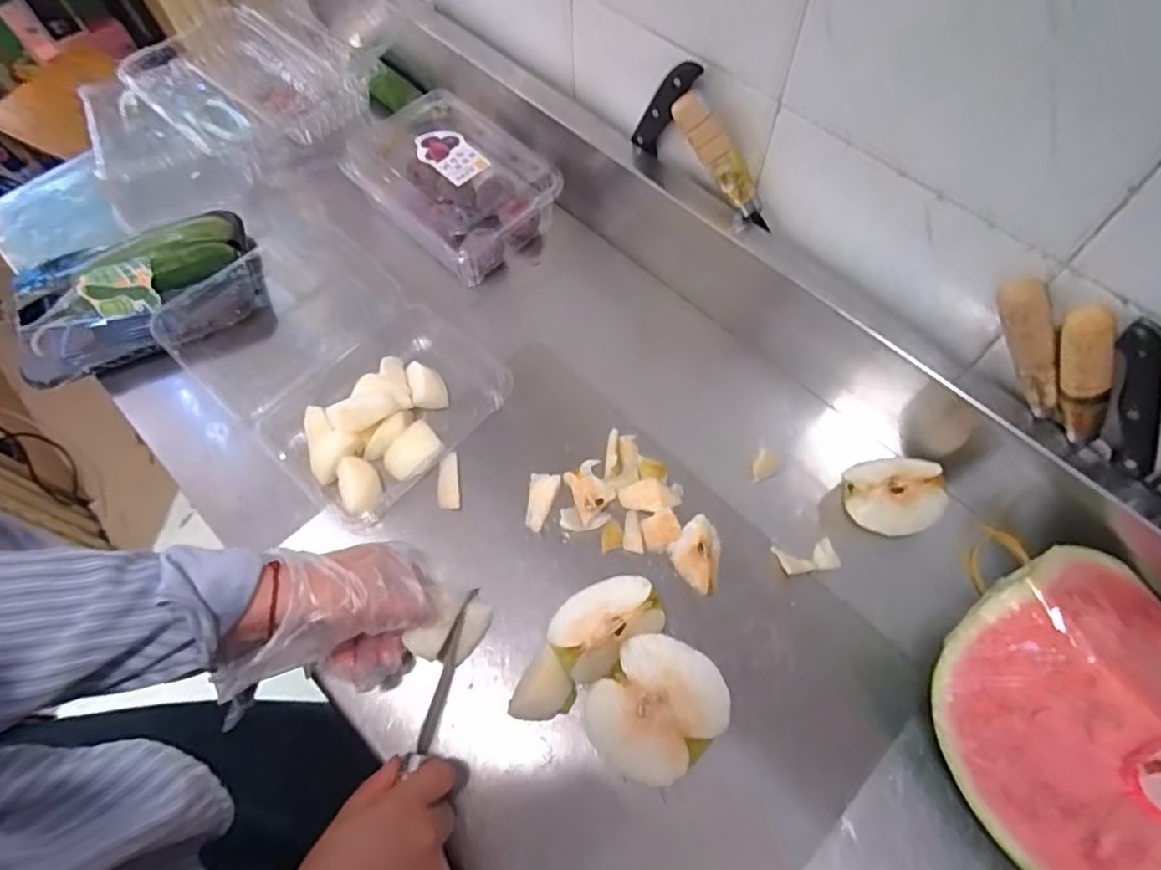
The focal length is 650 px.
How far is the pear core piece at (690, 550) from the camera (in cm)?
46.6
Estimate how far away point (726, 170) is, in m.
0.468
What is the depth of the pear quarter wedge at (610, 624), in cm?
43.6
